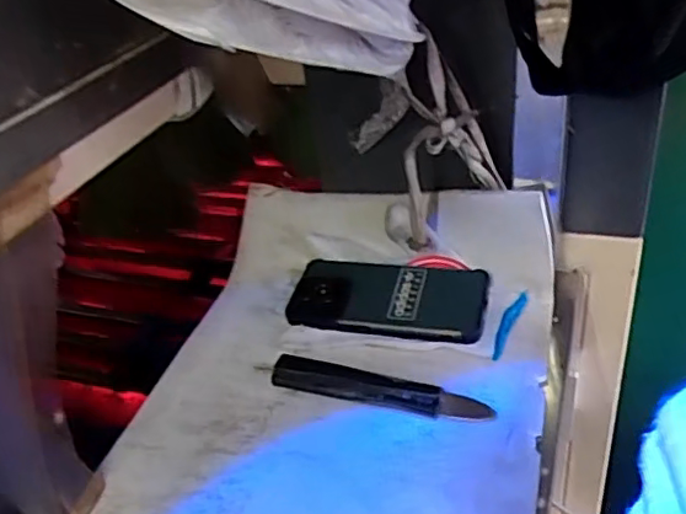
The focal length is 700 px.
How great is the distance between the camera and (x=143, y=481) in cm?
47.9

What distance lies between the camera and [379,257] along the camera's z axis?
0.640 metres

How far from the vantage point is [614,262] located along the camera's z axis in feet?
2.080

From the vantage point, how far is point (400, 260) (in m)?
0.629

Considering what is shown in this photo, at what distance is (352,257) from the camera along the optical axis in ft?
2.115

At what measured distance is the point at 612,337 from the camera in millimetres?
684

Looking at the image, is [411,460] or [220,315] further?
[220,315]

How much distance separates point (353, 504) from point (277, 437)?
0.267 feet

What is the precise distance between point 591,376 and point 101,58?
0.549m

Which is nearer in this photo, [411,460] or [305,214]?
[411,460]

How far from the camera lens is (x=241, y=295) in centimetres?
64.4

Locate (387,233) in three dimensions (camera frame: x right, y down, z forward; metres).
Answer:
(0.042, -0.022, 0.644)

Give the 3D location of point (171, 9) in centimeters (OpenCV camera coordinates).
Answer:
(-9.3, -13.5, 37.8)

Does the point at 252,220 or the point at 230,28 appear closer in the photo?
the point at 230,28

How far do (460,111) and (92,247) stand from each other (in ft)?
1.642

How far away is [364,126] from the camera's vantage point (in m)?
0.612

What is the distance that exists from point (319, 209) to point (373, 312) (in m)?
0.140

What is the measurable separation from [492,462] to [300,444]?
134mm

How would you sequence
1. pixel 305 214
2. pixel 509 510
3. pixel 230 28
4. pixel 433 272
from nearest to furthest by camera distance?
pixel 230 28, pixel 509 510, pixel 433 272, pixel 305 214

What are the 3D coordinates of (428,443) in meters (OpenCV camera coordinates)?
(0.059, 0.129, 0.483)

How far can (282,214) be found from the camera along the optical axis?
676 mm

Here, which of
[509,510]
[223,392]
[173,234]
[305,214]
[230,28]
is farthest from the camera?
[173,234]
